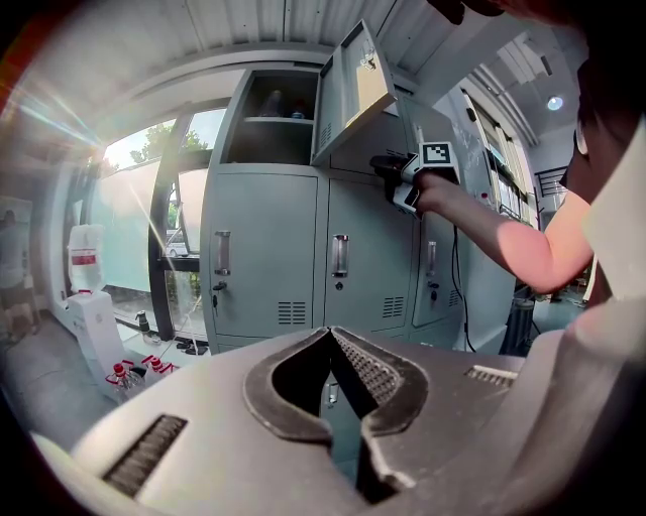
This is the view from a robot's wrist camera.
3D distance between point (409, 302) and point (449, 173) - 37.3cm
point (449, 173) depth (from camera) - 22.2cm
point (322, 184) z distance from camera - 36.6cm
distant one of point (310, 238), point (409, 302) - Point (409, 302)
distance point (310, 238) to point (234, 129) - 40.7cm
